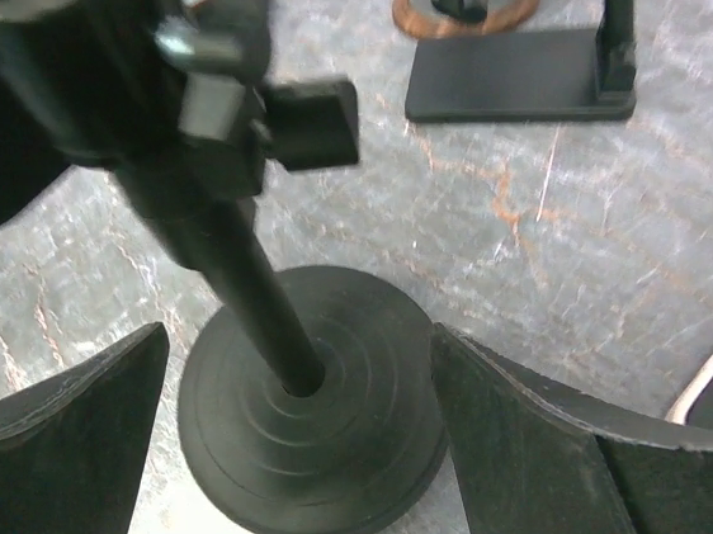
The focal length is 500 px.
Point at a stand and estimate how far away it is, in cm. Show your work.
Position in the image: (562, 75)
Edges: (419, 43), (634, 41)
Apparent size = sqrt((634 - 419)**2 + (43 - 41)**2) = 215 px
Real size ~ 11.5 cm
Distance from the camera = focal length * real size / apparent size = 500 * 11.5 / 215 = 26.7 cm
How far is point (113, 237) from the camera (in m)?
0.29
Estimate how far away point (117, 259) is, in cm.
28.1
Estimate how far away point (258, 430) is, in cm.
18.9
